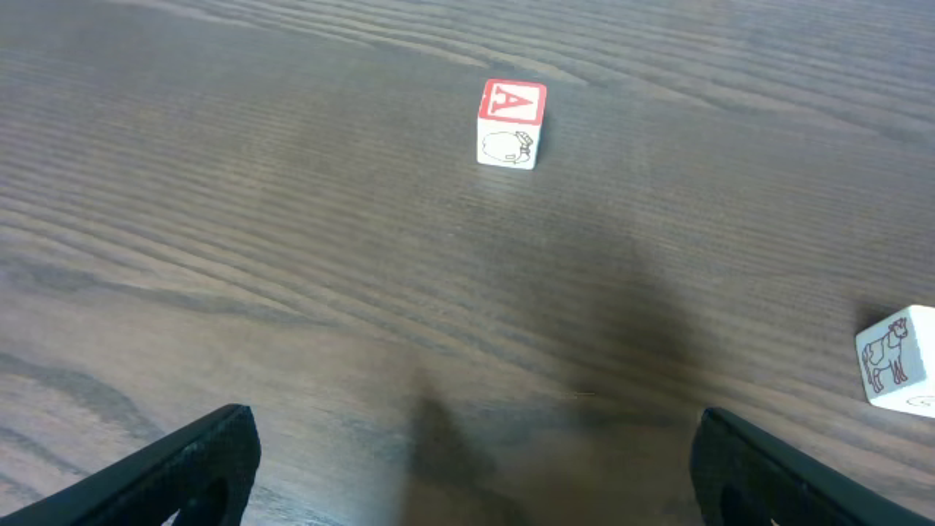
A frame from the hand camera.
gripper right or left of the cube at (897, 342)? left
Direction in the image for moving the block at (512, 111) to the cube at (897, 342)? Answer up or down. down
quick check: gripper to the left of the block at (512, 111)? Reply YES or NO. YES
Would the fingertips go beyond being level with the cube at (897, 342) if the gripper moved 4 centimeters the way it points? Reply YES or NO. NO
